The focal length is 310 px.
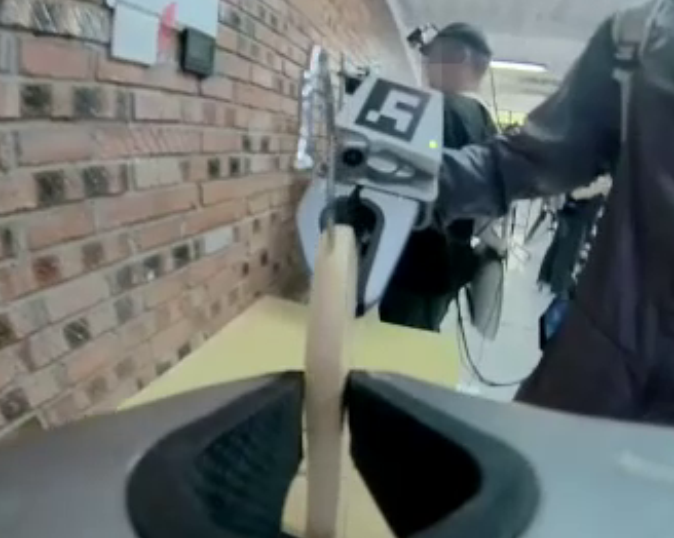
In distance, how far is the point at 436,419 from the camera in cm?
7.6

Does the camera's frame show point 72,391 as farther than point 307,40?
No

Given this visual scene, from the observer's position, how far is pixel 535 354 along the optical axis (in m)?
1.933

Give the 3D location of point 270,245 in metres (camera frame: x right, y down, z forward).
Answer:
(-0.223, -0.077, 1.016)

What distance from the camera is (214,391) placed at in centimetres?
8.5

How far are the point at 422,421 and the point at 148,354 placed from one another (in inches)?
26.86

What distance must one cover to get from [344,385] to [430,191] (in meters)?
0.201

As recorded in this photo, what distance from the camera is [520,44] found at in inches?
111.58

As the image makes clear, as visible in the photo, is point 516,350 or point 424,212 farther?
point 516,350

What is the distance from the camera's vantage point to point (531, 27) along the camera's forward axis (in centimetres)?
252.4

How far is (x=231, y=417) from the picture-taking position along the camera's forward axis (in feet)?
0.238

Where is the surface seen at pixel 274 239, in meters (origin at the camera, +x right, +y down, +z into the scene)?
(-0.213, -0.100, 1.033)

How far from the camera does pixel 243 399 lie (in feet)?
0.270

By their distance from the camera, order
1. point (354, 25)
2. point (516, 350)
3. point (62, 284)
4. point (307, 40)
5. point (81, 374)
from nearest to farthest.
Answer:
1. point (62, 284)
2. point (81, 374)
3. point (307, 40)
4. point (354, 25)
5. point (516, 350)

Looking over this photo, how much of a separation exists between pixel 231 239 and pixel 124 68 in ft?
1.613

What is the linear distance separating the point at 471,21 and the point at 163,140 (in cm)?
385.7

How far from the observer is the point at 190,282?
680 mm

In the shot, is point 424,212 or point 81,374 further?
point 81,374

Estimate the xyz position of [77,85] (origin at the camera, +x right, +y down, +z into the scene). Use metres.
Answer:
(-0.385, -0.262, 0.319)

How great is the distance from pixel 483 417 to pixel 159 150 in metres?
0.632

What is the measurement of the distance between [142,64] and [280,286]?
0.855 metres

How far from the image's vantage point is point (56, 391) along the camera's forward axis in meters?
0.395

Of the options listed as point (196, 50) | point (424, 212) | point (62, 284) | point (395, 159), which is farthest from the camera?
point (196, 50)
